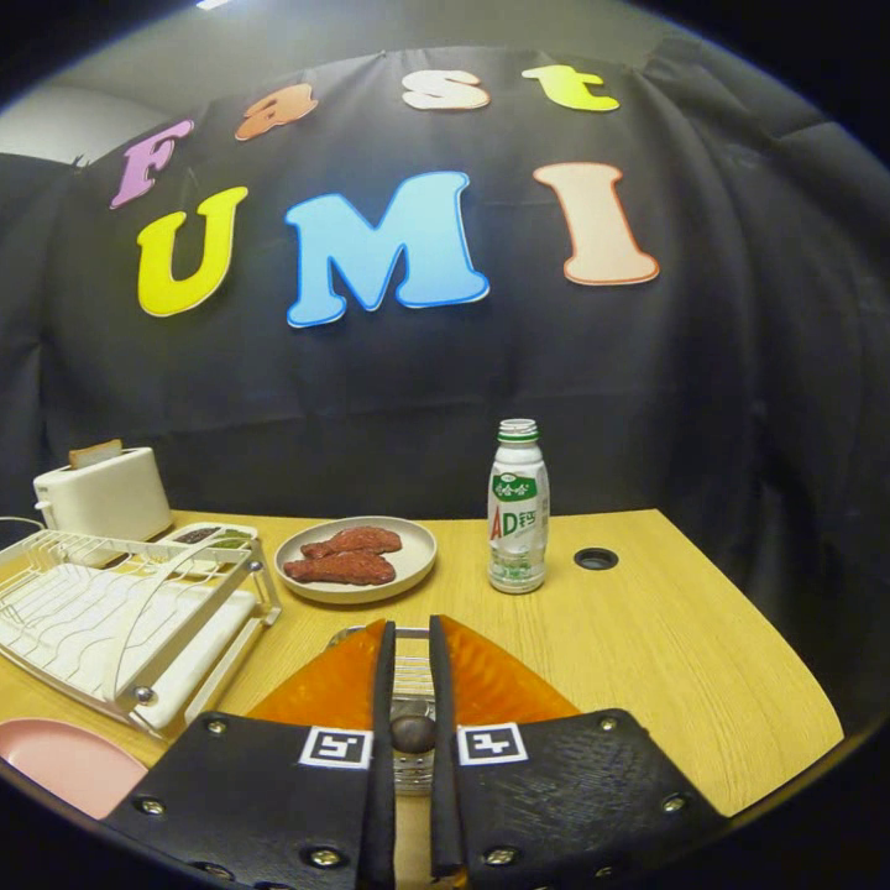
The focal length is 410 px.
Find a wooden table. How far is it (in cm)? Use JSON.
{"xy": [678, 668], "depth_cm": 22.0}
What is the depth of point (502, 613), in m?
0.345
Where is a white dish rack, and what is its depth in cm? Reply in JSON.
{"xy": [109, 606], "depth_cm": 32.2}
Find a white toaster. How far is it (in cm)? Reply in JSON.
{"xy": [103, 492], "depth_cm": 45.3}
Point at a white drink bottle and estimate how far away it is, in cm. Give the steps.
Location: (518, 507)
Edge pixels: (487, 506), (549, 506)
Size in pixels = 549 - 487 = 62 px
Physical size ~ 5.7 cm
Depth = focal length * physical size / size in pixels = 410 * 5.7 / 62 = 37.7 cm
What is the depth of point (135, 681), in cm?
15.1
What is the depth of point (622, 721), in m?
0.061
